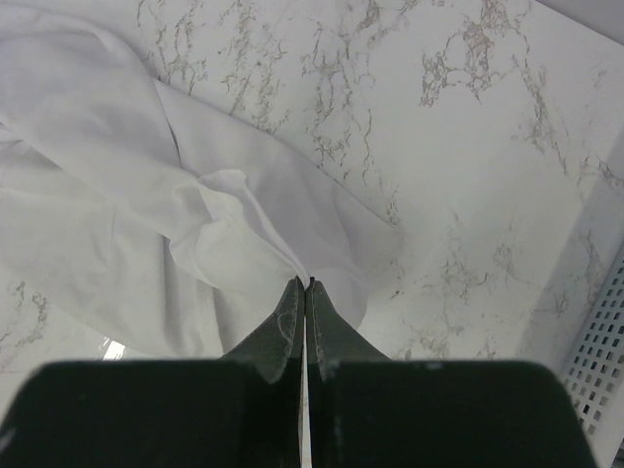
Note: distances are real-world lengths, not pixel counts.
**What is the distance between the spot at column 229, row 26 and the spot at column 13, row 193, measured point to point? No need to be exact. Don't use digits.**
ten inches

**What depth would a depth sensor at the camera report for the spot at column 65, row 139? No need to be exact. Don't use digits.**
twelve inches

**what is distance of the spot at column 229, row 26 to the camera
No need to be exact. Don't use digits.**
fourteen inches

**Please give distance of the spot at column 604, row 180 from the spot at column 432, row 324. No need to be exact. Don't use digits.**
eight inches

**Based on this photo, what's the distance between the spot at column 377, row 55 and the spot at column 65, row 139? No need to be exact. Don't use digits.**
eleven inches

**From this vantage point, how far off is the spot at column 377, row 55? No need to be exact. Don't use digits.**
fourteen inches

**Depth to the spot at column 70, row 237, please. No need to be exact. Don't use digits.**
thirteen inches

